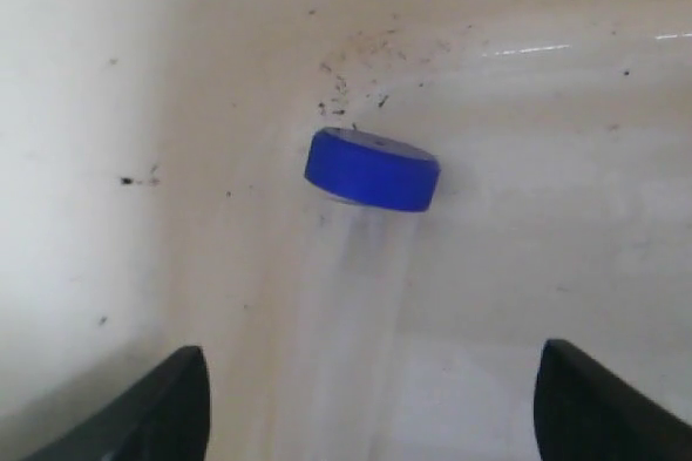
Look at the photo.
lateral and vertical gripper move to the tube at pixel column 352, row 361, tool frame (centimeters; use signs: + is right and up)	[-0.5, -2.9]
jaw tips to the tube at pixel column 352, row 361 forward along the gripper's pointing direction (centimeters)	5.3
